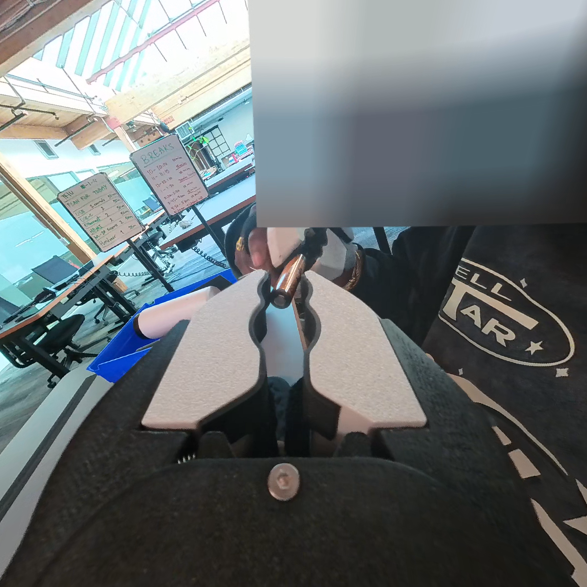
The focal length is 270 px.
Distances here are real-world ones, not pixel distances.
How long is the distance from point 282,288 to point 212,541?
0.095 meters

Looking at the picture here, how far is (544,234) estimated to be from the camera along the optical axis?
199 millimetres

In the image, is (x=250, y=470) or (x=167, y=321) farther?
(x=167, y=321)

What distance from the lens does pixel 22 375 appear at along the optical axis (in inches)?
134.85

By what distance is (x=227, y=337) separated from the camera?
8.7 cm

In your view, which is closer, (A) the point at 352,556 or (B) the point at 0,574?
(A) the point at 352,556

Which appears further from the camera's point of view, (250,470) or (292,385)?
(292,385)

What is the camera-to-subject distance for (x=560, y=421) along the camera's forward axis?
171 millimetres

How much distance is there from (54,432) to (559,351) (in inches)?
33.42

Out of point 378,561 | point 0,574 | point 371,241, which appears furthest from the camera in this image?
point 371,241

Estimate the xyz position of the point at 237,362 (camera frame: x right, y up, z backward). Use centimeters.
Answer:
(-1.6, -2.0, -7.8)

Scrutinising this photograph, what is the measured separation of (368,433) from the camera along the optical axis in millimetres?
63

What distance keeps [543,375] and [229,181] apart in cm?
295.0

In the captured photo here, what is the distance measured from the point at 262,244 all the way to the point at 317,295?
0.094 m

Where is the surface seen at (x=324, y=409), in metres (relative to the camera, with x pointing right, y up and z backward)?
(0.008, -0.030, -0.070)

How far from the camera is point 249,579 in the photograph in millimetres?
39

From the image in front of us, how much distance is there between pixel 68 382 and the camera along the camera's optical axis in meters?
0.759

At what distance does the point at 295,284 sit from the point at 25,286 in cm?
620.6

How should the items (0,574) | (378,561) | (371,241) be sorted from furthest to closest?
(371,241)
(0,574)
(378,561)

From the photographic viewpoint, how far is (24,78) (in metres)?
4.296

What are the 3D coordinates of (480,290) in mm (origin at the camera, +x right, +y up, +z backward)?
(164, 3, -244)

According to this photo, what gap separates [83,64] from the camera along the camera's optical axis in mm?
4732

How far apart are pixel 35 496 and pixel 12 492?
9.0 centimetres
